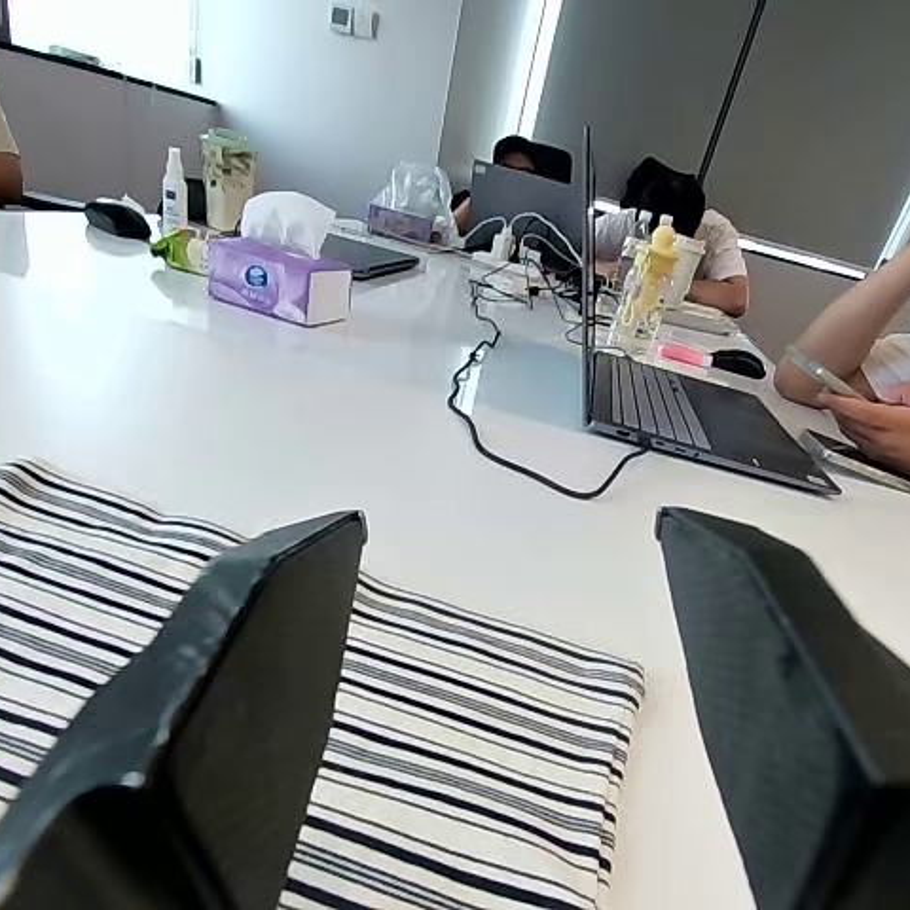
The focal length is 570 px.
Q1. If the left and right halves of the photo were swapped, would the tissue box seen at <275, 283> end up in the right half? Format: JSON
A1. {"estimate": "yes"}

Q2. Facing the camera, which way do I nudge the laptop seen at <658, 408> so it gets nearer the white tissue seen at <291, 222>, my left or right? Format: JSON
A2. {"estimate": "right"}

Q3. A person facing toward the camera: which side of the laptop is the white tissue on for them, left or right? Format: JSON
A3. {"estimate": "right"}

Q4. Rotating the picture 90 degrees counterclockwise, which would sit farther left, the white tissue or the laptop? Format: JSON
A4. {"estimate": "the white tissue"}

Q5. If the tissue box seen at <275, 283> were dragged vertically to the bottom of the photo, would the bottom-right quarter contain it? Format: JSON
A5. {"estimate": "no"}

